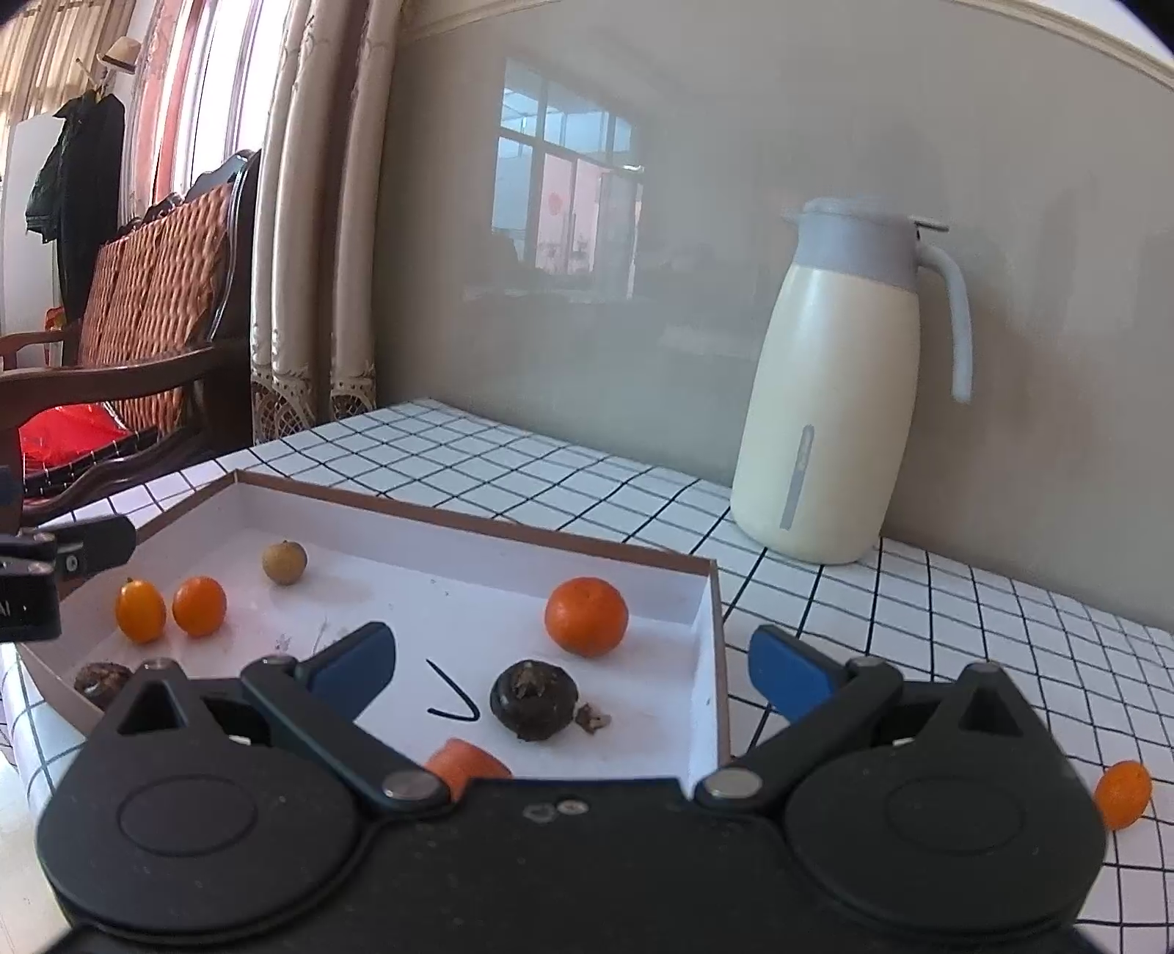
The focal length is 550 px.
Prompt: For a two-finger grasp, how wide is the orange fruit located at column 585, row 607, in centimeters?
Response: 4.2

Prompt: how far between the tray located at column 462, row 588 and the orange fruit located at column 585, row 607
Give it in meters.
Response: 0.092

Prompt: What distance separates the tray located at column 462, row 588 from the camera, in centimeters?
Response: 32.3

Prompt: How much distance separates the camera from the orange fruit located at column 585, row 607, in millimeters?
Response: 267

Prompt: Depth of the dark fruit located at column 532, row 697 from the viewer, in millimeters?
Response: 223

